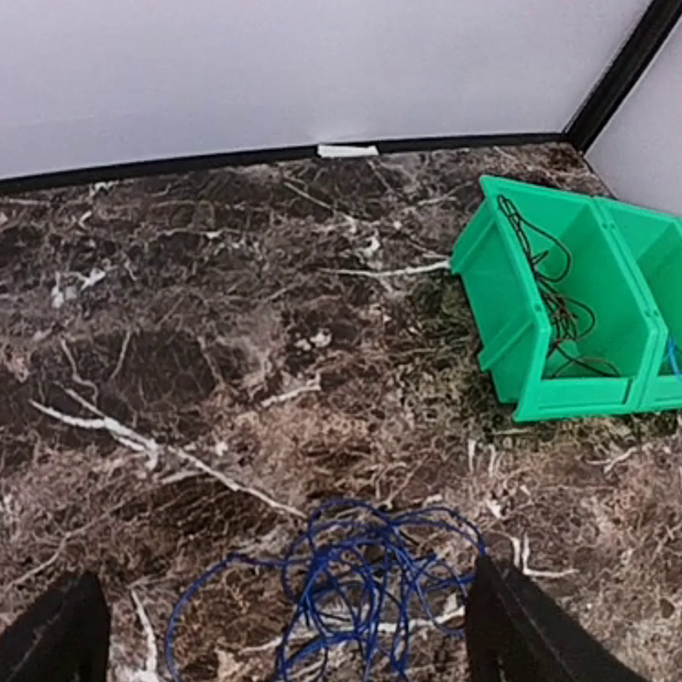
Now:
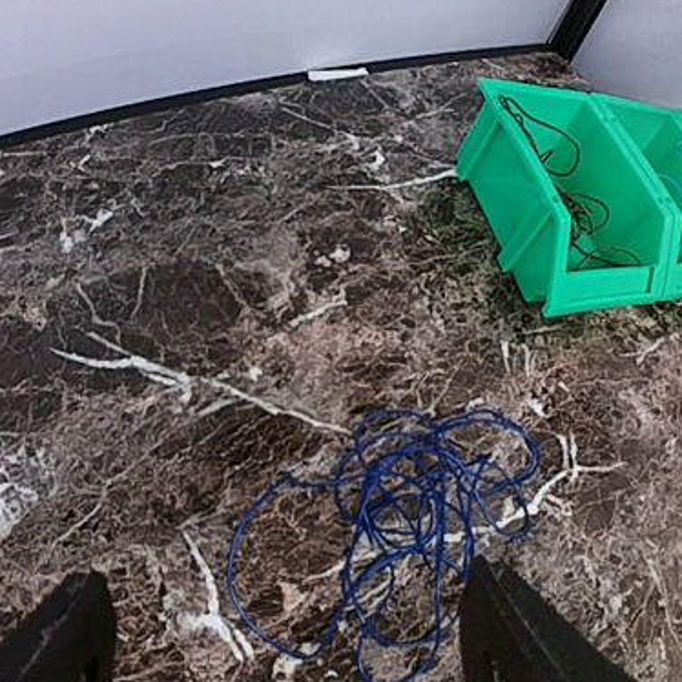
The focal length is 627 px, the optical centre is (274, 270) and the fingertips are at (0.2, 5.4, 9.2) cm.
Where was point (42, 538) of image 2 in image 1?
out of view
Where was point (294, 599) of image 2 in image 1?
[229, 667]
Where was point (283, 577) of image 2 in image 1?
[221, 645]
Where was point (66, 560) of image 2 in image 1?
[19, 603]
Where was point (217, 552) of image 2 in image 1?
[161, 614]
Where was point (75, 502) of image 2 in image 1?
[34, 549]
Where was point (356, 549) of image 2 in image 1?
[294, 628]
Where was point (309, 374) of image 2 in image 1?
[273, 455]
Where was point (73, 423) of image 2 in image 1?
[42, 475]
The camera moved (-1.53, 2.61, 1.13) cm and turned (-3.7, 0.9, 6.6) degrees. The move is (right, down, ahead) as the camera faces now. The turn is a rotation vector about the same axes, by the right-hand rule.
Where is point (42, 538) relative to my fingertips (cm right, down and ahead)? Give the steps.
In image 1: out of view, so can't triangulate
Depth by eye ≈ 27.0 cm
Right of the camera ≈ -11.2 cm
Down from the camera ≈ 13.0 cm
From the fingertips = (right, down, depth) - fingertips = (-11.2, 13.0, 27.0) - (0.2, 5.4, 9.2) = (-11.4, 7.6, 17.8) cm
Between the fingers? no
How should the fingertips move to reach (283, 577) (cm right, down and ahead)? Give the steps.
In image 1: (221, 645)
Lens distortion: too large to triangulate
Depth by eye ≈ 28.4 cm
Right of the camera ≈ 0.4 cm
Down from the camera ≈ 15.1 cm
From the fingertips = (right, down, depth) - fingertips = (0.4, 15.1, 28.4) - (0.2, 5.4, 9.2) = (0.2, 9.7, 19.2) cm
Between the fingers? no
